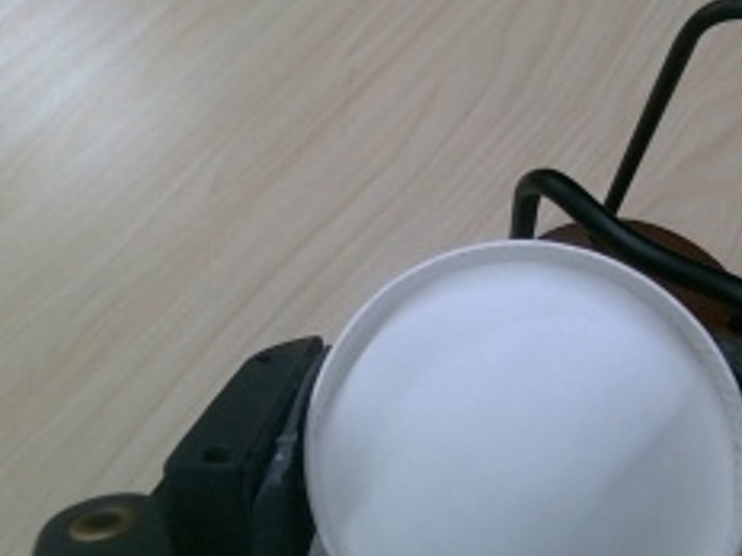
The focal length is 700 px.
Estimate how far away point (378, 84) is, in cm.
33.0
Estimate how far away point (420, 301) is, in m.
0.079
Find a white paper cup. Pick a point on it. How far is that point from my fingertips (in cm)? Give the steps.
Where the fingertips would meet: pixel (507, 388), depth: about 11.4 cm
White paper cup: pixel (529, 439), depth: about 7.4 cm
Forward = object depth - fingertip depth = 7.4 - 11.4 = -4.0 cm
Right of the fingertips: about -0.1 cm
Down from the fingertips: about 0.3 cm
Distance = sqrt(forward^2 + right^2 + down^2) = sqrt((-4.0)^2 + (-0.1)^2 + 0.3^2) = 4.0 cm
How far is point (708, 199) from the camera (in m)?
0.306
